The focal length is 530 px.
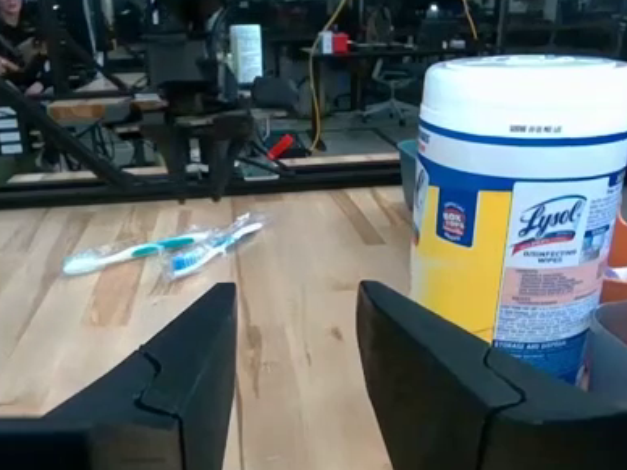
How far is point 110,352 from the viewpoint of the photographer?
399 millimetres

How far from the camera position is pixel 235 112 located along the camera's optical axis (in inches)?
18.43

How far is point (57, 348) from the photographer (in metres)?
0.40

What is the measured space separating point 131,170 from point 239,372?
1.677 ft

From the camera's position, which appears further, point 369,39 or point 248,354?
point 369,39

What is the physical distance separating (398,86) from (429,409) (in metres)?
4.47

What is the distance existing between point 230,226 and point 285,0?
370.4 centimetres

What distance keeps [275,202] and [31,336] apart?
38.4 cm

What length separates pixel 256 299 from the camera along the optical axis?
0.48 m

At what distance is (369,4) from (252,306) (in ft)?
13.36

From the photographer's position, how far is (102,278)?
0.52m

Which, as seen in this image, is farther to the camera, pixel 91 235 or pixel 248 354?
pixel 91 235

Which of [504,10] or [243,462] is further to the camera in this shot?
[504,10]

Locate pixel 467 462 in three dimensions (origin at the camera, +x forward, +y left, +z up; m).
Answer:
(0.066, -0.019, -0.028)

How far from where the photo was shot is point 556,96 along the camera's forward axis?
183mm

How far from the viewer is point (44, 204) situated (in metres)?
0.72

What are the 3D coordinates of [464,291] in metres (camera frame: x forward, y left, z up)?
(0.224, -0.061, -0.023)

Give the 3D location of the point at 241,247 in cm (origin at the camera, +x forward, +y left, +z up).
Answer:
(58.6, 8.1, -1.4)

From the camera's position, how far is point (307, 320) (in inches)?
17.61

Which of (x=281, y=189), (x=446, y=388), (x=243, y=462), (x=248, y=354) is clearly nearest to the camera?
(x=446, y=388)

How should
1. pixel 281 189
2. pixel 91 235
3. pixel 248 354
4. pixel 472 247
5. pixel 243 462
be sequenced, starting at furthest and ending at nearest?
pixel 281 189
pixel 91 235
pixel 248 354
pixel 243 462
pixel 472 247

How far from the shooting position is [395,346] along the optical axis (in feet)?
0.28

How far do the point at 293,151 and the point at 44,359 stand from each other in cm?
52.3
